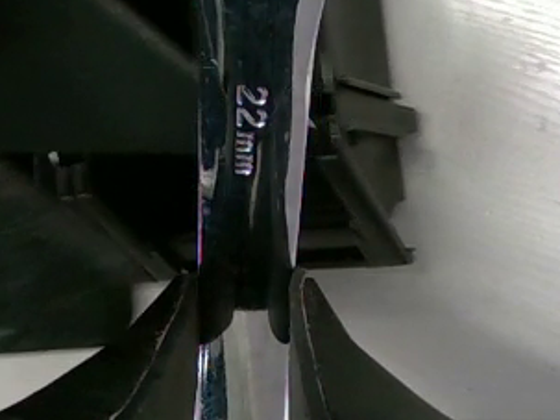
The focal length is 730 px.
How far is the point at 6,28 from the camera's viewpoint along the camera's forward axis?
151mm

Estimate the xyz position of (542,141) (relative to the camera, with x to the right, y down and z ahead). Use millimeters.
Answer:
(99, -26, 273)

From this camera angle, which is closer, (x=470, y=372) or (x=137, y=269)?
(x=470, y=372)

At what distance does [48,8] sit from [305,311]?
0.082 metres

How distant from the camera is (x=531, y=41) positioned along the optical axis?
0.900 feet

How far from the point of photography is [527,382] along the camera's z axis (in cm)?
27.7

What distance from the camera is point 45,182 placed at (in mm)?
295

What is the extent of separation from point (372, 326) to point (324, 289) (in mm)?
28

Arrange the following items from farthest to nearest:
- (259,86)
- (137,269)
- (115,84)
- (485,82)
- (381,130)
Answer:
(137,269)
(485,82)
(381,130)
(115,84)
(259,86)

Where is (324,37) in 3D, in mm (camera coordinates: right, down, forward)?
(14, -55, 234)

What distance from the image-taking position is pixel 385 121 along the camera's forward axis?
26.7 centimetres

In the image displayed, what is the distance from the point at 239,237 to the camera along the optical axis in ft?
0.457

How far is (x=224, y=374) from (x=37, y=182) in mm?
176

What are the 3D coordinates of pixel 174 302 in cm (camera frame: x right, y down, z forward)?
(-1.8, 1.6, 12.5)

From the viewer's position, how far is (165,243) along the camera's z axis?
311mm

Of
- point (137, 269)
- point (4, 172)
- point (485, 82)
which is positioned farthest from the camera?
point (137, 269)

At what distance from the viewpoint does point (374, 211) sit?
252 mm

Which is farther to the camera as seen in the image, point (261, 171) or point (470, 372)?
point (470, 372)

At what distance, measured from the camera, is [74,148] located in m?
0.162

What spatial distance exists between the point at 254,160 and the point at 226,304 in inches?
1.22

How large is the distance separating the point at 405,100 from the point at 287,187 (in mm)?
177

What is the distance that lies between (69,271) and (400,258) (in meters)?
0.190

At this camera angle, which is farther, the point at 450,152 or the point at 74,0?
the point at 450,152
